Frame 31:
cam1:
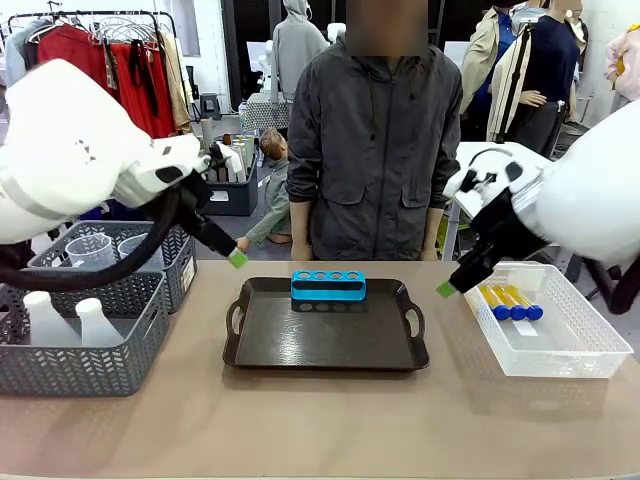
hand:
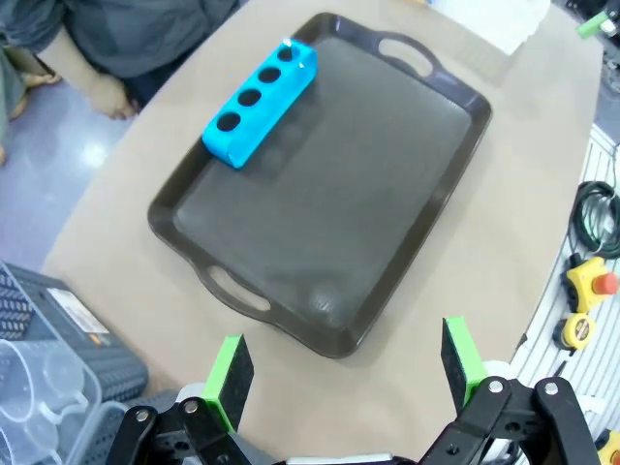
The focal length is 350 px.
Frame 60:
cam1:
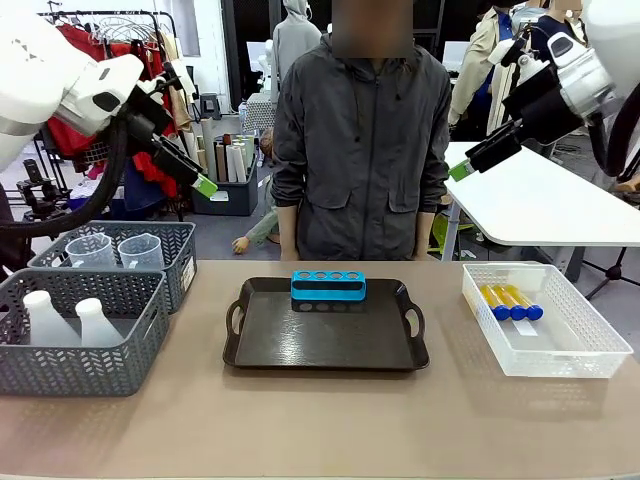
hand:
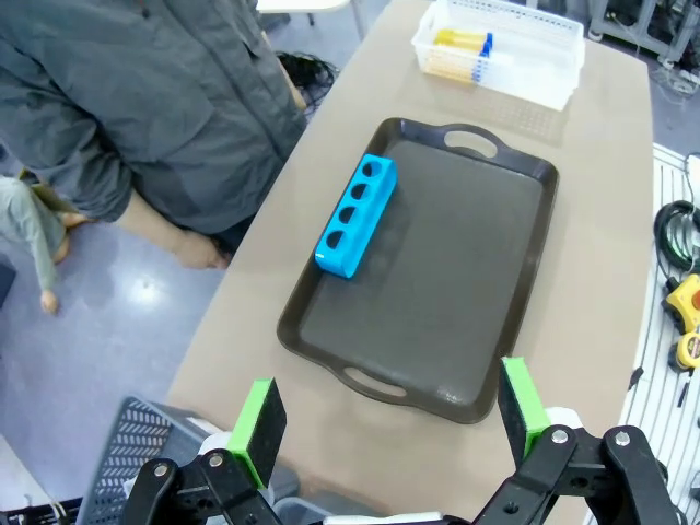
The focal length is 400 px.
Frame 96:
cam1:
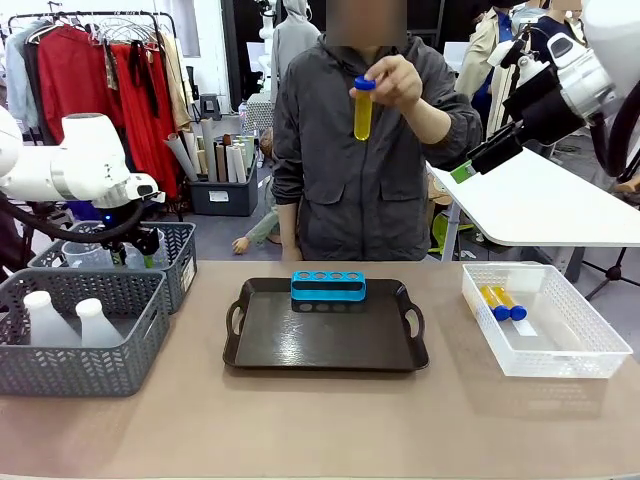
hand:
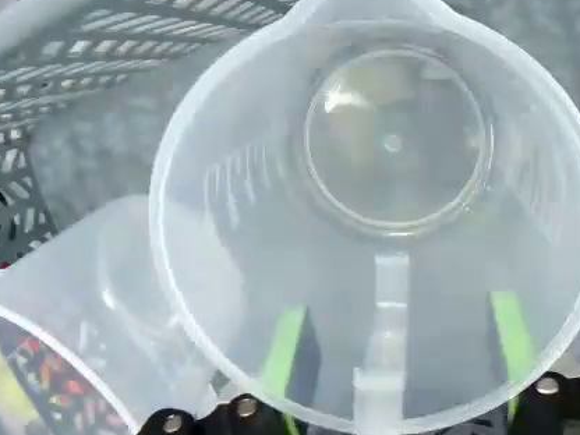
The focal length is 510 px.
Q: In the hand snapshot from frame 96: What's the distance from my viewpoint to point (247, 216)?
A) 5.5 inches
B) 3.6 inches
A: A
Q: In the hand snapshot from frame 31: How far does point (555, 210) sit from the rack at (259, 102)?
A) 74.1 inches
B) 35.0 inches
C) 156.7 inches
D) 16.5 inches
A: D
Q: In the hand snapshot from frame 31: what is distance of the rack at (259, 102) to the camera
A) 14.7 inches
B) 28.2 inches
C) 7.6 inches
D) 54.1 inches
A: A
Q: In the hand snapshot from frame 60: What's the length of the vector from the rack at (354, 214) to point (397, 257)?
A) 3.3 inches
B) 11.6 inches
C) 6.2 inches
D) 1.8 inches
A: A
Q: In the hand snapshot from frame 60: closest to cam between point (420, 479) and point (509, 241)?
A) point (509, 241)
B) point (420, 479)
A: B
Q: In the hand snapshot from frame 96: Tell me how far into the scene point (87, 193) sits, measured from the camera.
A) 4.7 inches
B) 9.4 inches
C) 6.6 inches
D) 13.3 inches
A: B
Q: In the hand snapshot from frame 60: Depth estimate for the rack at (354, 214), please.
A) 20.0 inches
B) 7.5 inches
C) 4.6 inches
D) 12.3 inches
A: A
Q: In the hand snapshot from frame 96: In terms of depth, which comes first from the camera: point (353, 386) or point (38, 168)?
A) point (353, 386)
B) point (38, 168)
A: A
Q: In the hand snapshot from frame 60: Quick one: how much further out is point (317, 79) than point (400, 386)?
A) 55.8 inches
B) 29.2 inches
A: A
